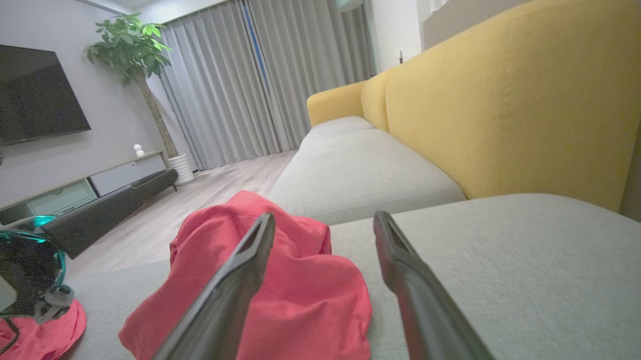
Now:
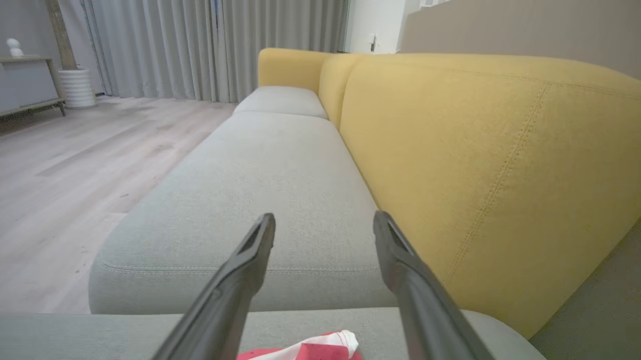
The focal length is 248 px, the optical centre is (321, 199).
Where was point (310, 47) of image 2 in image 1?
[347, 82]
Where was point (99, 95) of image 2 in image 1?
[195, 171]
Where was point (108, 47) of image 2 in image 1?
[195, 134]
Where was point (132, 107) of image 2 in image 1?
[221, 173]
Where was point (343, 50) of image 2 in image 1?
[376, 72]
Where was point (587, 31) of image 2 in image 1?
out of view
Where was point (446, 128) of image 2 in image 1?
[460, 79]
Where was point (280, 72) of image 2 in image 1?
[326, 110]
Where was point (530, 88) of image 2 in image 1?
[500, 28]
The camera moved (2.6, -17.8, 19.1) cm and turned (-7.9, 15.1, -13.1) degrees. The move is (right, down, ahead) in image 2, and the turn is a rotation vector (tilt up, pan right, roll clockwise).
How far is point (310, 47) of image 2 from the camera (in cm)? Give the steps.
Same point in image 1: (347, 82)
Lens distortion: small
Corrected for the turn = (347, 82) rotated by (7.9, -15.1, 13.1) degrees = (313, 40)
Shift in y = 40 - 47 = -7 px, too small to triangulate
Depth by eye ≈ 289.8 cm
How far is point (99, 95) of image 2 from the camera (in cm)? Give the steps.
Same point in image 1: (195, 171)
Lens distortion: too large to triangulate
Depth by eye ≈ 289.4 cm
